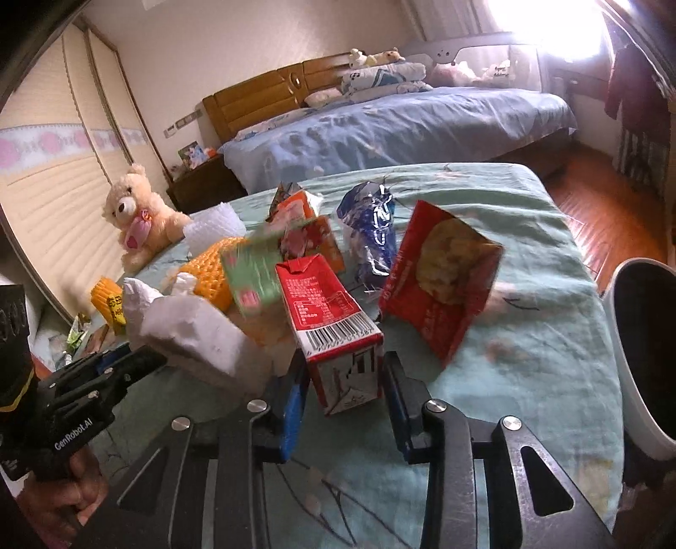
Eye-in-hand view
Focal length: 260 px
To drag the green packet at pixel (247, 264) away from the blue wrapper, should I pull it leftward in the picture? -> yes
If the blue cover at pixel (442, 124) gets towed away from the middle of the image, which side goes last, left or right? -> left
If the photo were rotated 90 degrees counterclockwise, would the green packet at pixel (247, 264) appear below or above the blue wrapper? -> below
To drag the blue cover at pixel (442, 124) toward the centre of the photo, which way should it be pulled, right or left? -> left
